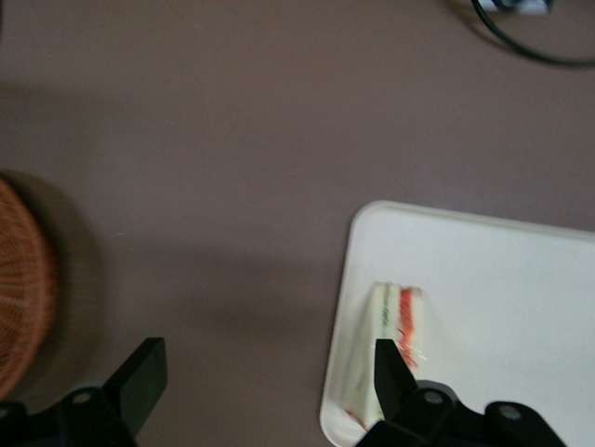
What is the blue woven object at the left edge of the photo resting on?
The woven object is reddish-brown, not blue; it rests on the brownish-grey surface.

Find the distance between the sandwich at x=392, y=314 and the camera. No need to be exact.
~0.36 metres

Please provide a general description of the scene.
The photo looks down on a plain brownish-grey surface, with black gripper fingers visible along the bottom edge. A white tray holding a wrapped item with pale, red and green layers is at the lower right, and part of a round woven object is at the left. A dark cable curves through the upper right corner.

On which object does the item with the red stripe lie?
It lies on the white tray.

